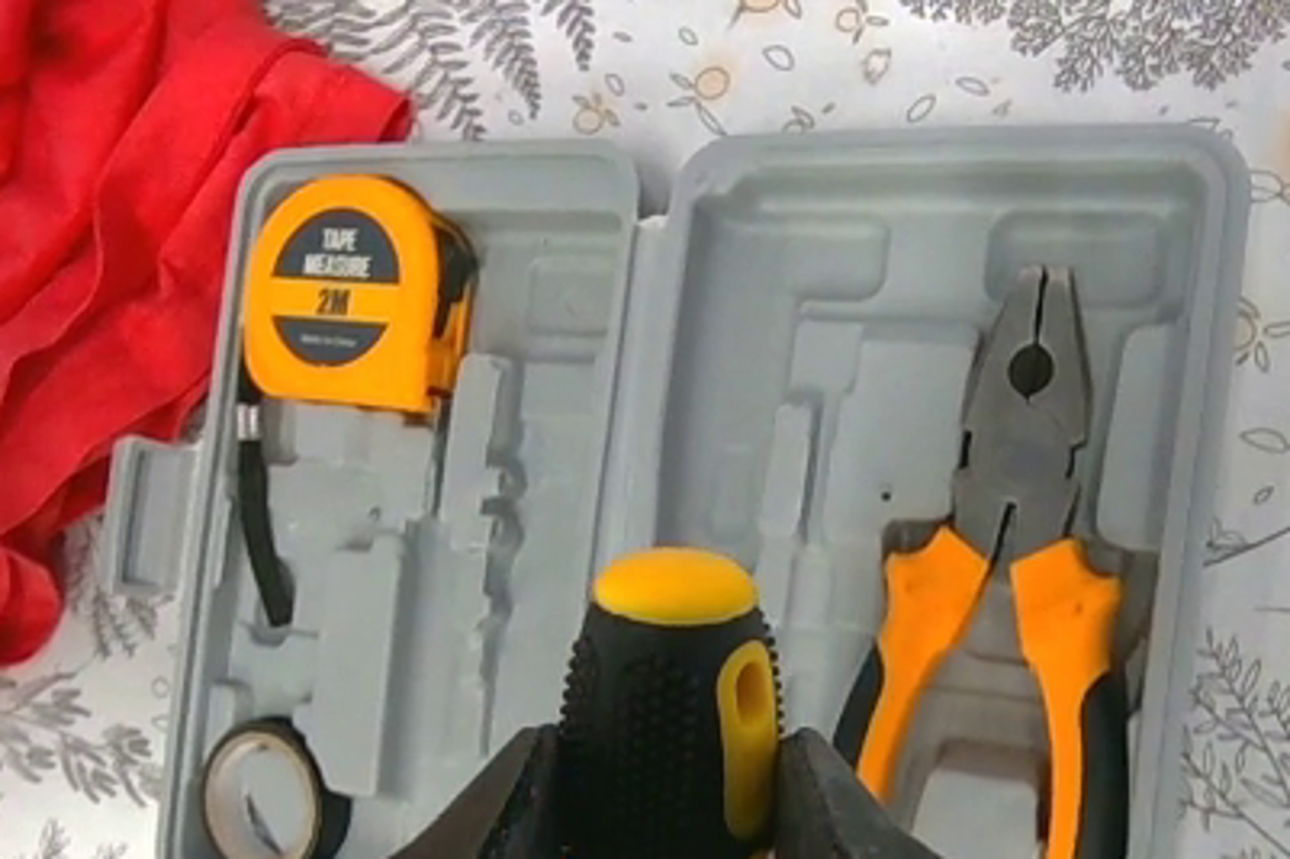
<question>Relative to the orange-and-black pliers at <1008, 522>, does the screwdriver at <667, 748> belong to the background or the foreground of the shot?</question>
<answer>the foreground</answer>
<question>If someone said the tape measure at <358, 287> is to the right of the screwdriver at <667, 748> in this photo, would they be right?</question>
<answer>no</answer>
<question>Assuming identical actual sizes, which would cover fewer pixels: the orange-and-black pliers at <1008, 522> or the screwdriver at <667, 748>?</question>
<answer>the orange-and-black pliers</answer>
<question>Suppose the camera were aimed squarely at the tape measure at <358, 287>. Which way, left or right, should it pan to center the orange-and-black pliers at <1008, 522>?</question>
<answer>right</answer>
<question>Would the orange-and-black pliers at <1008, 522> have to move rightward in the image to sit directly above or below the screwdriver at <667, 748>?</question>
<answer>no</answer>
